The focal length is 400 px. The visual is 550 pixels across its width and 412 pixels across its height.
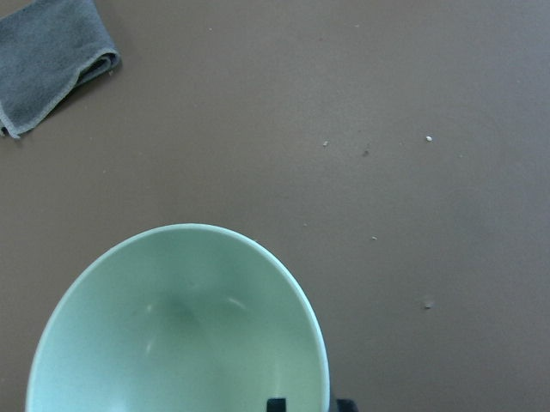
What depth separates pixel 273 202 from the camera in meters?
0.244

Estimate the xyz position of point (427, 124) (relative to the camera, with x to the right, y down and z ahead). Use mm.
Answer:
(91, -48, 238)

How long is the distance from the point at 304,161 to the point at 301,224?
0.041m

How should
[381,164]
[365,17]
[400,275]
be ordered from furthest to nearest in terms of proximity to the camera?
[365,17], [381,164], [400,275]

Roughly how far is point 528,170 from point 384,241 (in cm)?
8.6

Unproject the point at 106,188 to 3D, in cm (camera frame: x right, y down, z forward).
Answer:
(-11.9, -1.1, 27.9)

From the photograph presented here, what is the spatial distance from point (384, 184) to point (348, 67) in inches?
3.53

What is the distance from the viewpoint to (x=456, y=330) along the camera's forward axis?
19.4 cm

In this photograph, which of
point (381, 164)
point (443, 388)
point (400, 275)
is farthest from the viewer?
point (381, 164)

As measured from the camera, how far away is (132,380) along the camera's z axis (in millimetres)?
207

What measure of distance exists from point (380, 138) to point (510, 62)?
91mm

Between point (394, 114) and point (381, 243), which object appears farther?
point (394, 114)

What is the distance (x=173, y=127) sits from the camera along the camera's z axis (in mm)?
284

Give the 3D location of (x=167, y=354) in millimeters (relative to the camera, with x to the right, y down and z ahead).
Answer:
(-59, 81, 214)

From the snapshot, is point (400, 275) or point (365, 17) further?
point (365, 17)

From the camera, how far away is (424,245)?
21.3cm

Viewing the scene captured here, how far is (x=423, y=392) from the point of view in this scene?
18.8cm

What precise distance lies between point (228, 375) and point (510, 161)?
19.1 centimetres

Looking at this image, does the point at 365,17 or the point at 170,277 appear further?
the point at 365,17

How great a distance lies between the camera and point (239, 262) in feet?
0.683

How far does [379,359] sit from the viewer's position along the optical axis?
0.198 metres

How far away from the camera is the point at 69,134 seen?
0.306 metres

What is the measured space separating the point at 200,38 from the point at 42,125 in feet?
0.473
